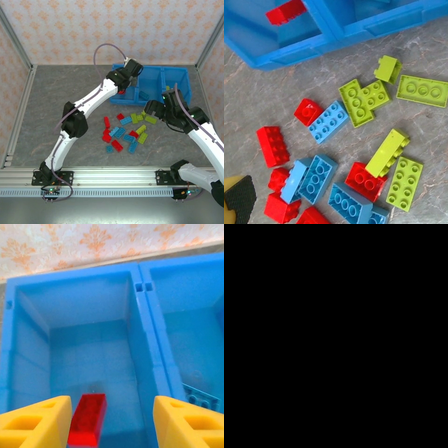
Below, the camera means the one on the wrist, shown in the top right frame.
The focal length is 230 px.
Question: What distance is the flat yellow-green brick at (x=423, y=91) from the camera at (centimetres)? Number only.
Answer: 28.4

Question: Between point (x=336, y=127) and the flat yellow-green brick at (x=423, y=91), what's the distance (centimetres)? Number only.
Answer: 13.1

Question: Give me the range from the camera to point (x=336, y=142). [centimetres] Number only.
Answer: 35.0

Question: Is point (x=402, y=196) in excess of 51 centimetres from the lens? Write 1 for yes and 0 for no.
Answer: 0

